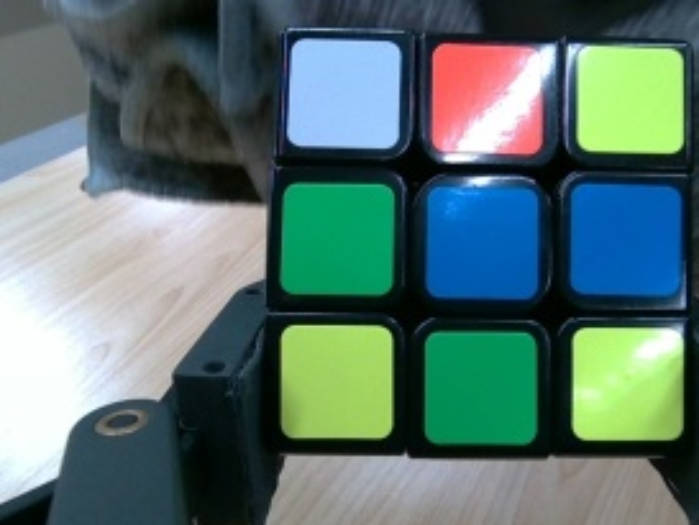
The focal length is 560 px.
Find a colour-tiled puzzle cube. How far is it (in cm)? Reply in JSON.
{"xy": [480, 293], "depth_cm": 8.1}
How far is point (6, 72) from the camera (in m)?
1.388
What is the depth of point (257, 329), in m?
0.085
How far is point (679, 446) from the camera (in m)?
0.077
